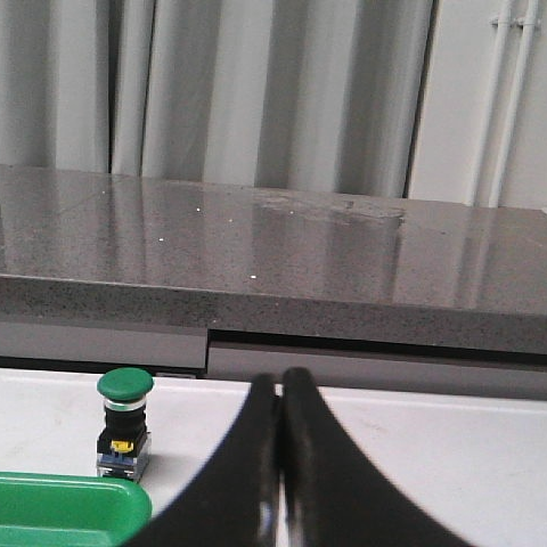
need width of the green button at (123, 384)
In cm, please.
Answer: approximately 3.7 cm
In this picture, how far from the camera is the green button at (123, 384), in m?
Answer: approximately 0.396 m
